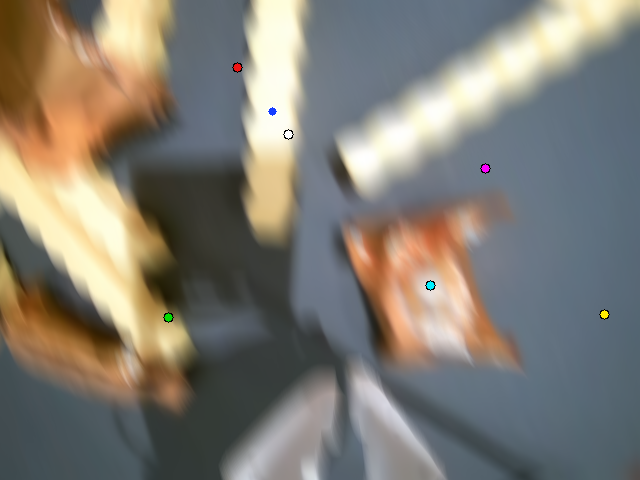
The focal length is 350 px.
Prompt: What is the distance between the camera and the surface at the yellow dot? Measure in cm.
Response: Approx. 11.8cm

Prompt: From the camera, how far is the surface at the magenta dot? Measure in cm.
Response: Approx. 10.8cm

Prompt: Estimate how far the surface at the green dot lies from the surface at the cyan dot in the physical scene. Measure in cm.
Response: Approx. 9.1cm

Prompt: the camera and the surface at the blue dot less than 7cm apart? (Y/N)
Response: N

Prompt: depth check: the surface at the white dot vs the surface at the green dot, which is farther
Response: The surface at the green dot

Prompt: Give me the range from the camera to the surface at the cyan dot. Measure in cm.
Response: Approx. 10.2cm

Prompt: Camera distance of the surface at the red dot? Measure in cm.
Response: Approx. 10.5cm

